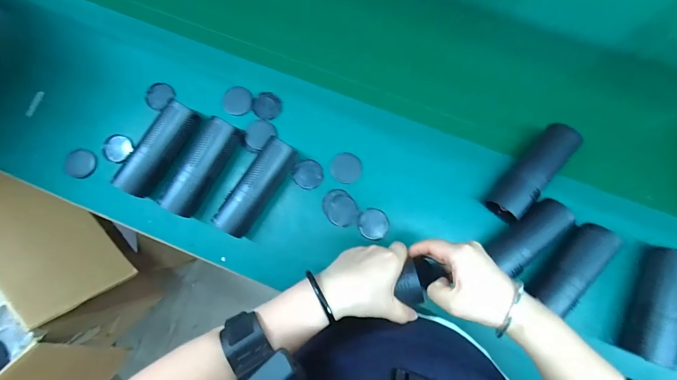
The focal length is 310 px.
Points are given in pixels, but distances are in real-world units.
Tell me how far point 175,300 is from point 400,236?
106.8 cm

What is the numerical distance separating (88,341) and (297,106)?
24.67 inches

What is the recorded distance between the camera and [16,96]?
1.847 ft

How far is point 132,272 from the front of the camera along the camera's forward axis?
0.62 m

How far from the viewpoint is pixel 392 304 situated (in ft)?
1.10

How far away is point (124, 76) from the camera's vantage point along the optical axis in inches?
22.42

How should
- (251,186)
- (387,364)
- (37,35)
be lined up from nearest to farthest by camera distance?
1. (387,364)
2. (251,186)
3. (37,35)

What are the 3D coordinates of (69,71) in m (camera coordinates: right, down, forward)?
(-0.496, -0.219, 0.573)

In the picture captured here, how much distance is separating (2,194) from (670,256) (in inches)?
42.92

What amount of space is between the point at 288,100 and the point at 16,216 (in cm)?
53.3

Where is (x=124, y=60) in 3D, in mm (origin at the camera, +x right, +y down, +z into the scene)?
(-392, -238, 568)

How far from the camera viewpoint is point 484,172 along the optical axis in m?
0.50

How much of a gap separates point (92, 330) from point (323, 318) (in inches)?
23.83

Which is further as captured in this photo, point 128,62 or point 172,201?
point 128,62

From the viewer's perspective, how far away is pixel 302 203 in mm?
520

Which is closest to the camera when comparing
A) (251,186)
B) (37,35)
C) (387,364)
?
(387,364)

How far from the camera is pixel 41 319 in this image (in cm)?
48.3

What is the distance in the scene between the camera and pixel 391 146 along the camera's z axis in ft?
1.80

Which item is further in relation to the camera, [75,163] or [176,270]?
[176,270]

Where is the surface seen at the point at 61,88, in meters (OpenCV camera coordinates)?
(-0.509, -0.187, 0.570)

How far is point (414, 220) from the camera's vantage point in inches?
19.95

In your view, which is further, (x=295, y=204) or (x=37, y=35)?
(x=37, y=35)

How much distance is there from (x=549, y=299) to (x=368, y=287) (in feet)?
0.97
